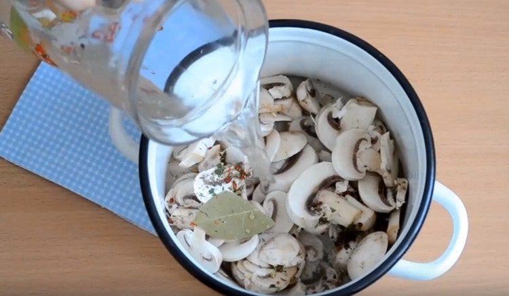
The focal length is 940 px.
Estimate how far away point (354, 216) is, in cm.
68.1
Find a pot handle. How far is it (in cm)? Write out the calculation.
Pixel: (452, 247)
Edge pixels: (419, 280), (461, 200)
Span in pixels = √((461 - 419)² + (280 - 200)²) = 90 px
True span ≈ 5.9 cm
Depth = focal length · true span / span in pixels = 940 · 5.9 / 90 = 61.6 cm
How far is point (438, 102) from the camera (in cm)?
74.2
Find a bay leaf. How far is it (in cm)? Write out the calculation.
Pixel: (231, 218)
Edge pixels: (197, 214), (273, 223)
Span in pixels = √((273 - 197)² + (223 - 214)²) = 77 px
True span ≈ 5.5 cm
Depth = focal length · true span / span in pixels = 940 · 5.5 / 77 = 67.1 cm
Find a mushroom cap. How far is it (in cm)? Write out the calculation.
Pixel: (307, 193)
Edge pixels: (295, 223), (320, 162)
Span in pixels = √((320 - 295)² + (223 - 162)²) = 66 px
True span ≈ 4.9 cm
Depth = focal length · true span / span in pixels = 940 · 4.9 / 66 = 69.8 cm
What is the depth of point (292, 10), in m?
0.760
